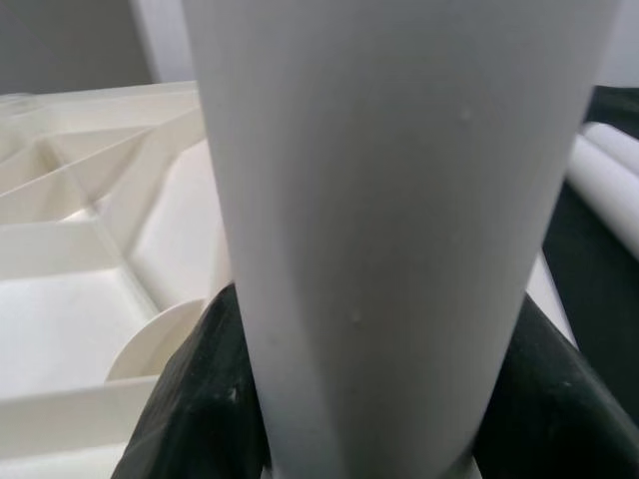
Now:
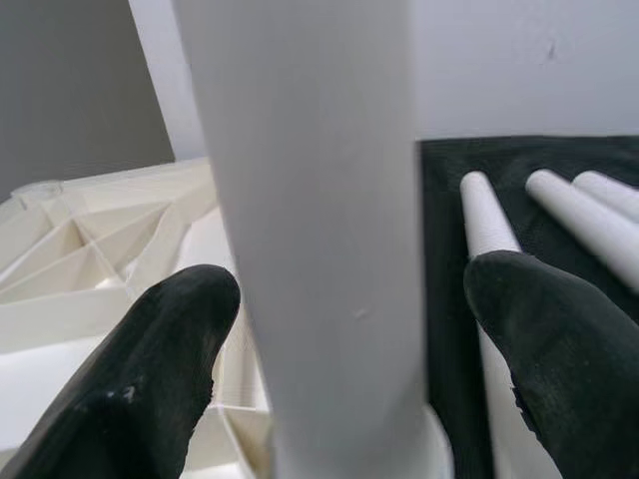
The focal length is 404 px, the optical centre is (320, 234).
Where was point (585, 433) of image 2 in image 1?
on the gripper
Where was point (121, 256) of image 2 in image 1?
[96, 185]
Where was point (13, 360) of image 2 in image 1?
out of view
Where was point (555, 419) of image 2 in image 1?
on the gripper
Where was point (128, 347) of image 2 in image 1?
on the gripper
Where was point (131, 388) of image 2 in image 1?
on the gripper
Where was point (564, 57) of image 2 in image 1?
out of view
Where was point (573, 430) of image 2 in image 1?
on the gripper
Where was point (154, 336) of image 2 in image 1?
on the gripper
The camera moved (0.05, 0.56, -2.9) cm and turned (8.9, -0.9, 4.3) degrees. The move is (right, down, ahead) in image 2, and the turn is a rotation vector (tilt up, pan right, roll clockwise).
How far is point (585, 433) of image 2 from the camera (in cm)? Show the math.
Same point in image 1: it moves with the camera, so can't triangulate
Depth by eye: about 6.0 cm
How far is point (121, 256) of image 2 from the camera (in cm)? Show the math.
Same point in image 1: (96, 185)
Lens distortion: small
Without the rotation = (96, 185) rotated by (-8.9, 0.9, -4.3) degrees = (104, 265)
Parallax in x = 104 - 121 = -17 px
Pixels from centre = 104 - 320 = -216 px
Depth = (focal length * move right - pixels from centre * move ahead) / parallax = (404 * 0.05 - (-216) * (-2.9)) / (-17) = (20.2 - 626.4) / (-17) = -606.2 / (-17) = 35.7 cm
